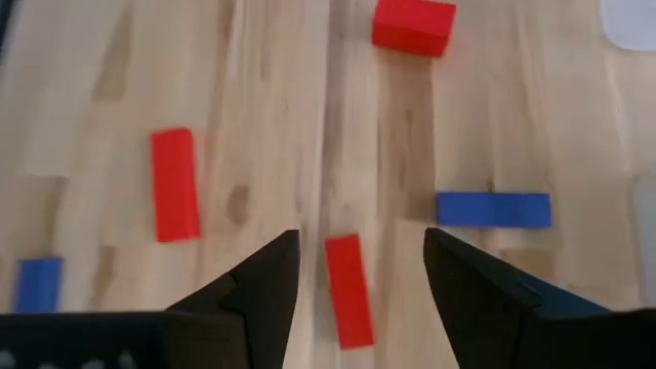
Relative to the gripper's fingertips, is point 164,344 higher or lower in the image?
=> lower
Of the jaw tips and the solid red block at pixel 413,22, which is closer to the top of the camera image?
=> the solid red block at pixel 413,22
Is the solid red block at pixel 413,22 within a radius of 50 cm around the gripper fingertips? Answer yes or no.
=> yes
